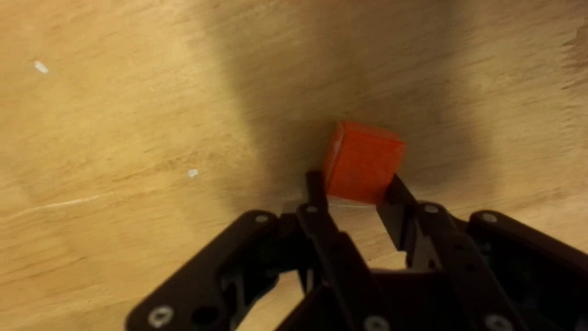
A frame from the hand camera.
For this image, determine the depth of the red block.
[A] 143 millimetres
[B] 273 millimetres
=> A
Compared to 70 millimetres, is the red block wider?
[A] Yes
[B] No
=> B
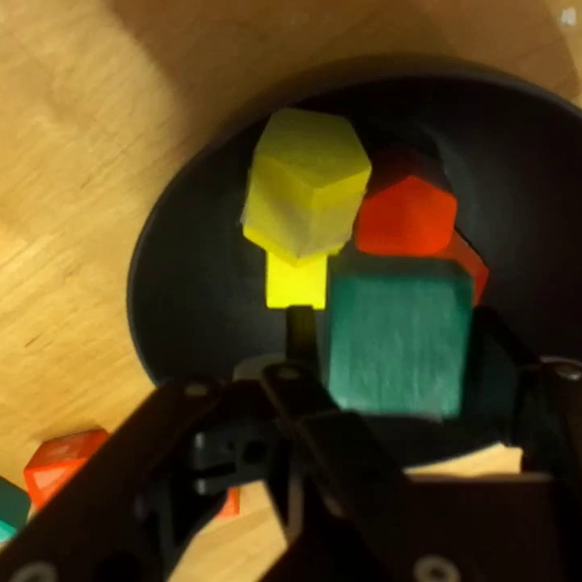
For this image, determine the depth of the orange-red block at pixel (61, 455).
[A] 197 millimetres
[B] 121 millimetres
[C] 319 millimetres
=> C
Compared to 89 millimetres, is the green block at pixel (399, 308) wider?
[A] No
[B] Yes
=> A
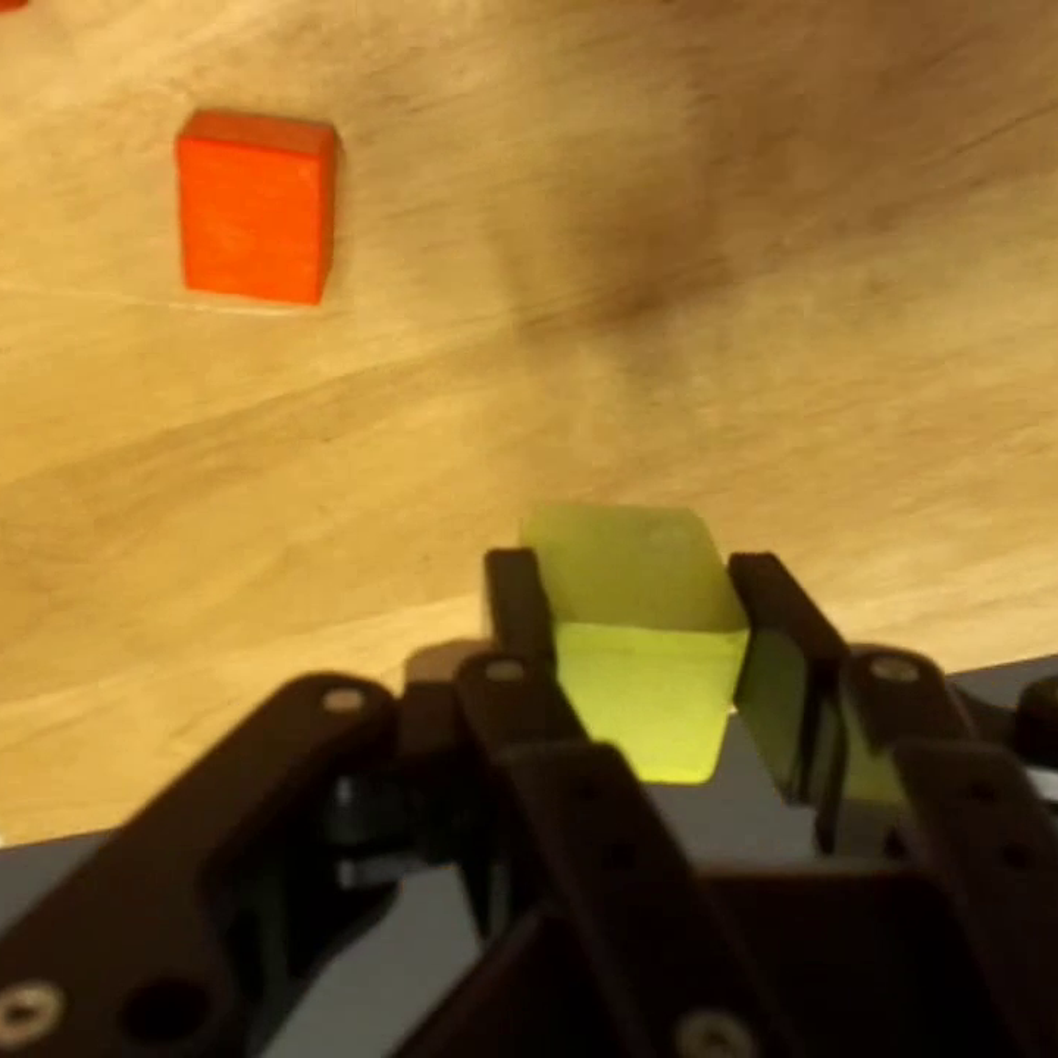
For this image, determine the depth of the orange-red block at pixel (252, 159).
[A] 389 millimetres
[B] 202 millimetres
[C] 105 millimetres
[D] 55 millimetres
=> B
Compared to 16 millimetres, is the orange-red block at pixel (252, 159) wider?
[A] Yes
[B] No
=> A
